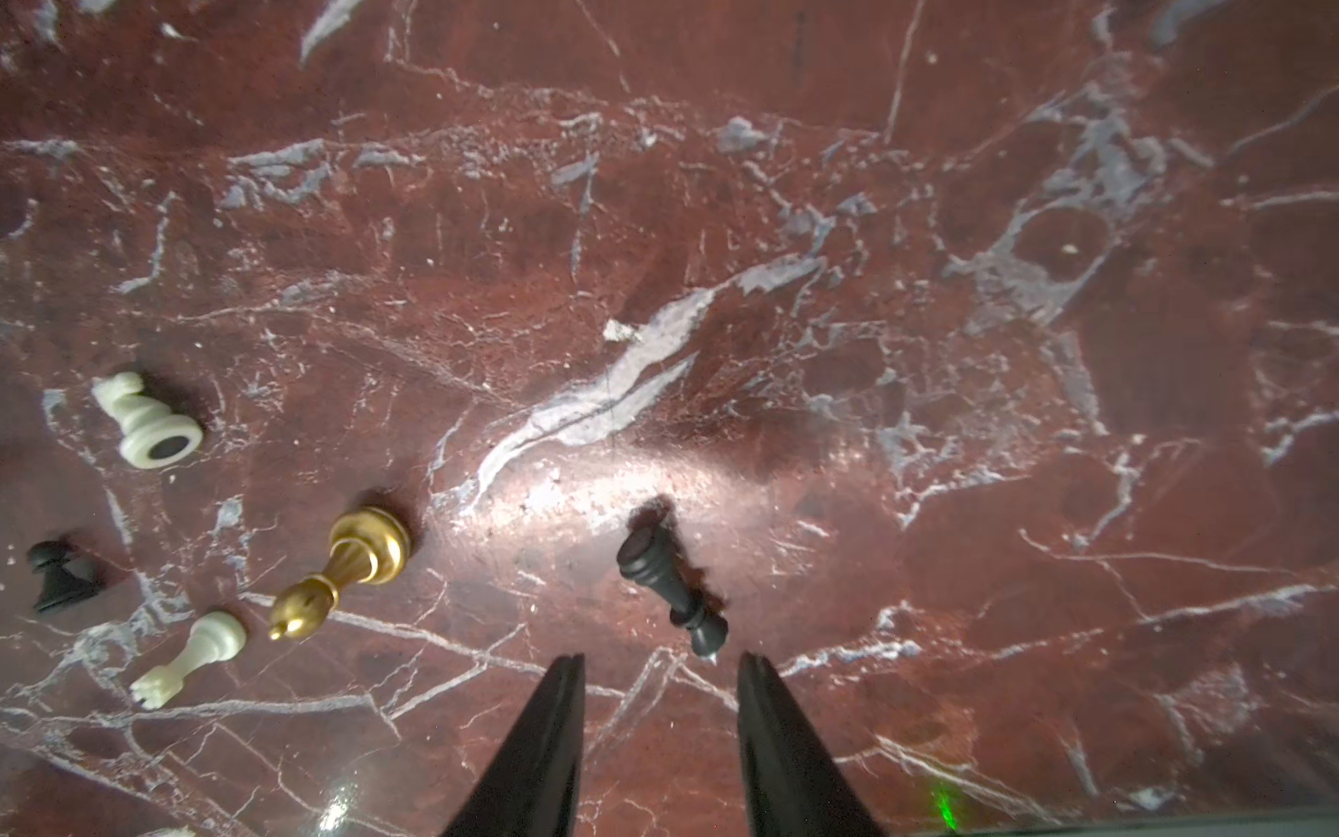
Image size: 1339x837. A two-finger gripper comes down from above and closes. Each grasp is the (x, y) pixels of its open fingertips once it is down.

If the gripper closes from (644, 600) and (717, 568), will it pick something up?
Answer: Yes

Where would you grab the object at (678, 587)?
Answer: [[633, 609], [725, 555]]

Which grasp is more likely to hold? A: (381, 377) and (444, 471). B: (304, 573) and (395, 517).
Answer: B

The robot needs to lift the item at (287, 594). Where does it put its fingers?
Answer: [[326, 518], [387, 594]]

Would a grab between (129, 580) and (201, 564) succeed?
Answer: No

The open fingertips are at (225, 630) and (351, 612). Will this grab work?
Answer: No

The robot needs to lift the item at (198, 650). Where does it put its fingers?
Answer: [[176, 650], [245, 635]]

